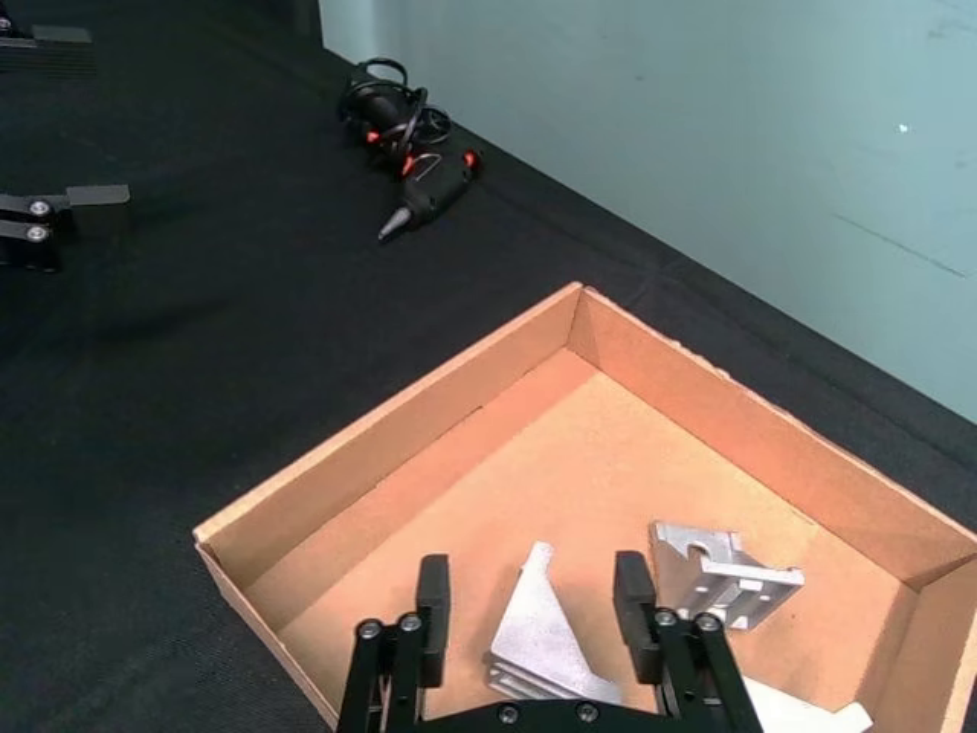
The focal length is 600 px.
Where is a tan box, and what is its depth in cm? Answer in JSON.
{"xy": [574, 428], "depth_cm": 28.1}
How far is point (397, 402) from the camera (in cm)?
22.9
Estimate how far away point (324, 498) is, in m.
0.221
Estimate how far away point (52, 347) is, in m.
0.273
